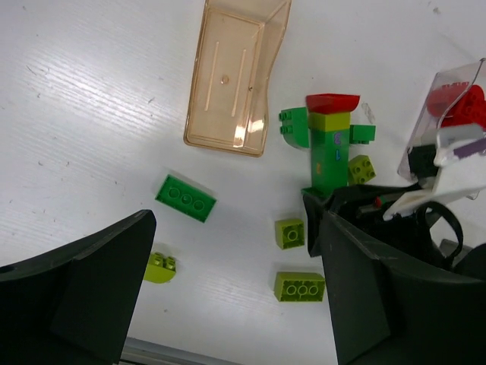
To grab the lime brick at <321, 122>, should the gripper move toward the left or right side of the image?
=> right
In the camera's view, which direction should the gripper travel to reach the lime brick at <321, 122>, right or left?
=> right
Which way should the gripper move sideways to bump into the green brick at <294, 287>, right or left, from the camera's view?
=> right
